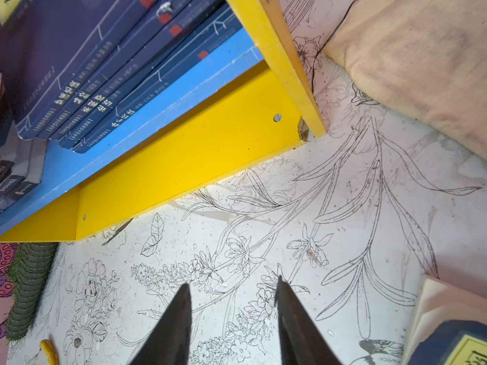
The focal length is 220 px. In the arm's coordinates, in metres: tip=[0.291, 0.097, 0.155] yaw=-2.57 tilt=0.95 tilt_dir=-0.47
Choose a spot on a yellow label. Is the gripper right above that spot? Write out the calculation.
Yellow label: pixel (475, 355)
Going straight down, the gripper lands at: (317, 267)
Error right in the picture: about 0.090 m
Error up in the picture: about -0.036 m
Picture right, in the arm's axes = (cos(yaw), sin(yaw)) = (cos(-2.57), sin(-2.57)) = (-0.841, -0.541)
Picture up, in the arm's axes = (-sin(yaw), cos(yaw)) = (0.541, -0.841)
Move = error right * picture right + error up * picture up = 0.090 * (-0.841, -0.541) + (-0.036) * (0.541, -0.841) = (-0.095, -0.018) m
Goal = tip + move = (0.291, 0.097) + (-0.095, -0.018) = (0.196, 0.079) m
Length of the move = sqrt((-0.095)^2 + (-0.018)^2) = 0.097 m
Lined up (within 0.02 m)? 0.097 >= 0.02, so no
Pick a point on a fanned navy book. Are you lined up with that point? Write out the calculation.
Fanned navy book: pixel (60, 23)
Going straight down, the gripper lands at: (317, 267)
Error right in the picture: about -0.092 m
Error up in the picture: about 0.147 m
Picture right, in the arm's axes = (cos(yaw), sin(yaw)) = (cos(-2.57), sin(-2.57)) = (-0.841, -0.541)
Picture up, in the arm's axes = (-sin(yaw), cos(yaw)) = (0.541, -0.841)
Move = error right * picture right + error up * picture up = -0.092 * (-0.841, -0.541) + 0.147 * (0.541, -0.841) = (0.157, -0.074) m
Goal = tip + move = (0.291, 0.097) + (0.157, -0.074) = (0.448, 0.023) m
Length of the move = sqrt(0.157^2 + (-0.074)^2) = 0.174 m
Lined up (within 0.02 m)? 0.174 >= 0.02, so no
